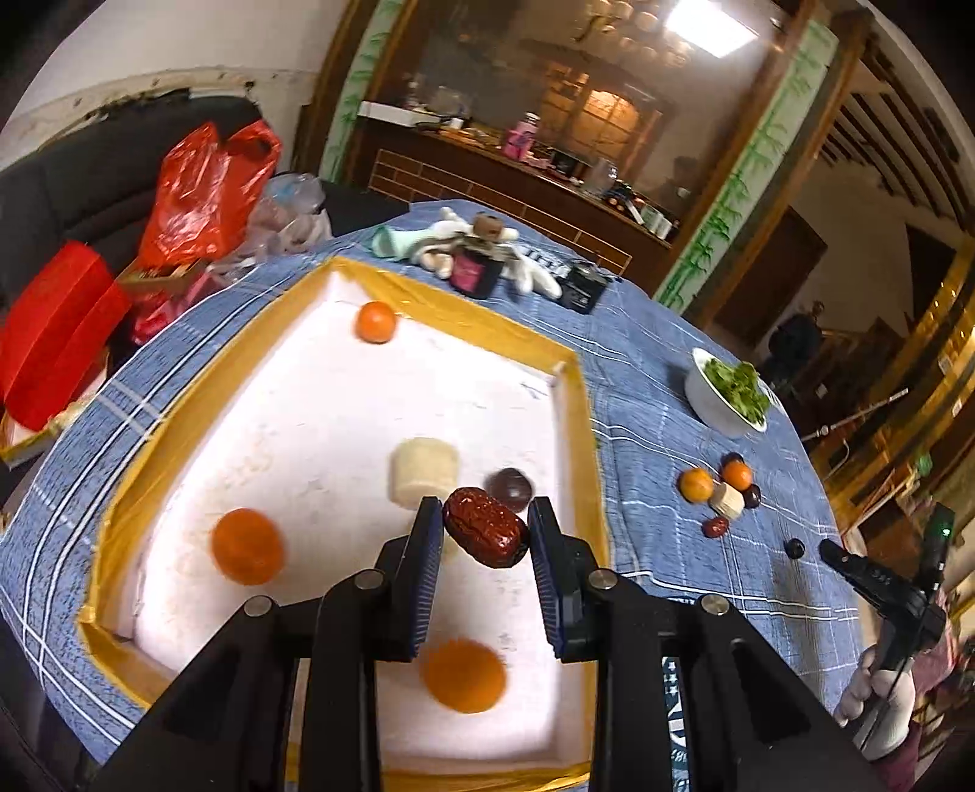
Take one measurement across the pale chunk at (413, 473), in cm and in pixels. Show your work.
Real span ≈ 3.7 cm
Opposite edges: (389, 472), (458, 475)
Span in pixels = √((458 − 389)² + (475 − 472)²) = 69 px
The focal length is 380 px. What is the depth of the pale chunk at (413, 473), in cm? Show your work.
Distance = focal length × real span ÷ span in pixels = 380 × 3.7 ÷ 69 = 20.4 cm
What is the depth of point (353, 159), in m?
1.108
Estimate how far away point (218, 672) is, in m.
0.042
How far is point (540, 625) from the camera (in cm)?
17.9
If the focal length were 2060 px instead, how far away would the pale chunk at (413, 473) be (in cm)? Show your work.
Distance = focal length × real span ÷ span in pixels = 2060 × 3.7 ÷ 69 = 110.5 cm
